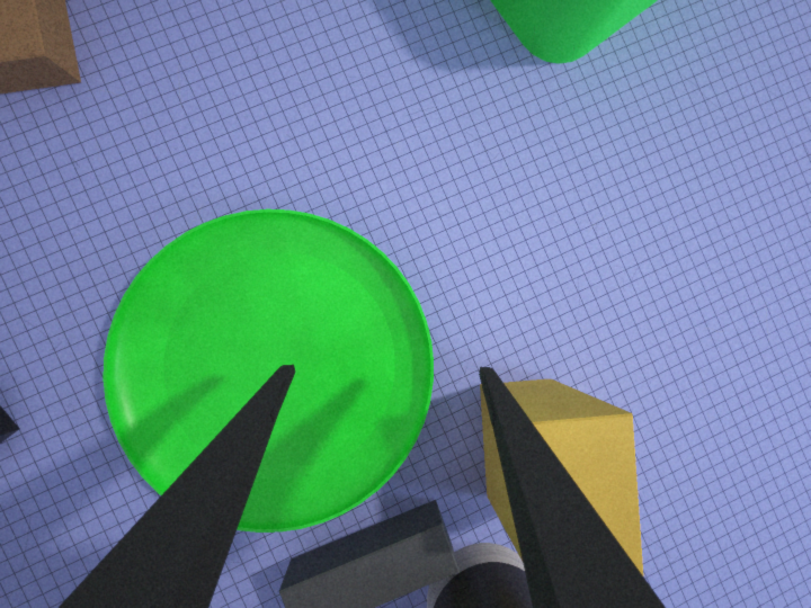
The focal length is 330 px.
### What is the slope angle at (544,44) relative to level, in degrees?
Around 90 deg

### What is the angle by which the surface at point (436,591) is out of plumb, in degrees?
Around 0 deg

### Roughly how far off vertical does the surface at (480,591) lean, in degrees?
Around 0 deg

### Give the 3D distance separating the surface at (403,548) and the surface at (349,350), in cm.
Around 10.7 cm

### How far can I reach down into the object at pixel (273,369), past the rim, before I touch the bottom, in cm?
Around 1.4 cm

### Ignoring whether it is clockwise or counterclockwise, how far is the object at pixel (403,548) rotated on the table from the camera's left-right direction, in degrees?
Around 20 deg

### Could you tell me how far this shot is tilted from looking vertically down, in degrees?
Around 4 deg

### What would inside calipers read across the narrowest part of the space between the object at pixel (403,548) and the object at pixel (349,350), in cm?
Around 2.1 cm

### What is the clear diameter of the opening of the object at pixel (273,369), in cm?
Around 16.8 cm

